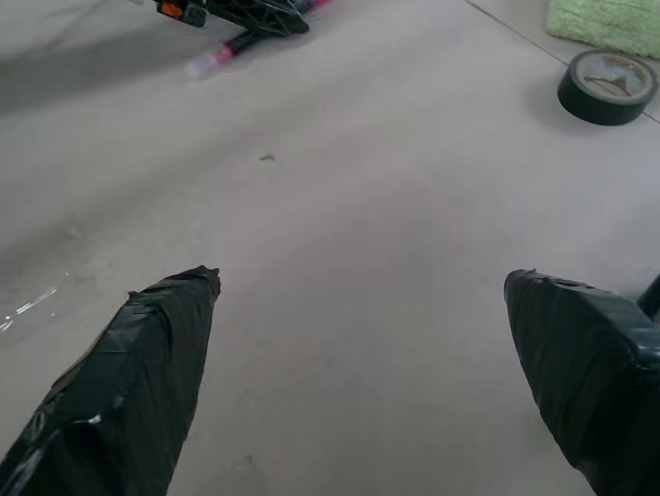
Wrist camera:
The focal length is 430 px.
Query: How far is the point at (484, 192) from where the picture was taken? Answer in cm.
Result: Looks like 23.1 centimeters.
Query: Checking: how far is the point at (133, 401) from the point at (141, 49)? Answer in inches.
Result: Around 12.3 inches.
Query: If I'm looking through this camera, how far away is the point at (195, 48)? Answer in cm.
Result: Its depth is about 29.9 centimeters.
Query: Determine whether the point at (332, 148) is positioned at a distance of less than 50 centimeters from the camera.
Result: yes
